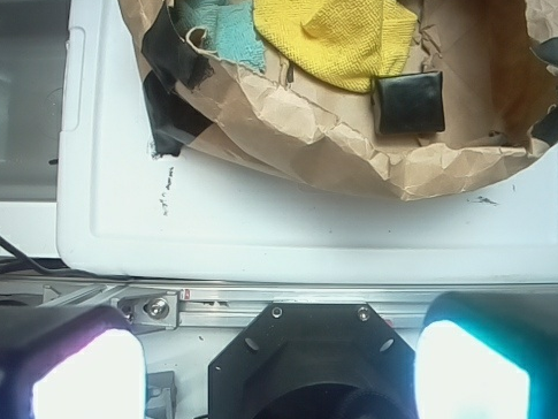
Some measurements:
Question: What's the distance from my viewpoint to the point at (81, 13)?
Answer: The depth is 10.7 inches.

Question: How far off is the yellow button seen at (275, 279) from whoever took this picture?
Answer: I don't see any yellow button in this image.

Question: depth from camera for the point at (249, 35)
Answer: Around 10.7 inches.

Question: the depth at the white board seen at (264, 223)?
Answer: Roughly 10.8 inches.

